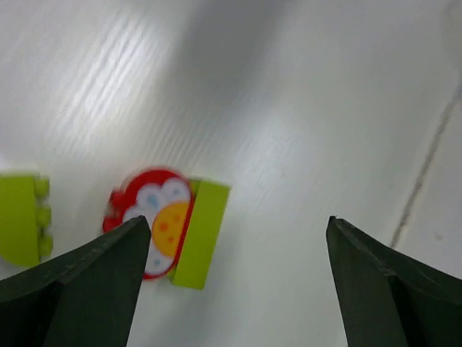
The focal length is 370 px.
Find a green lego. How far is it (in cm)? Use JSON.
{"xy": [20, 218], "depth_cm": 17.4}
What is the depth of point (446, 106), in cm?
33.4
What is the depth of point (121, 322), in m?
0.12
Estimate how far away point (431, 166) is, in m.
0.32
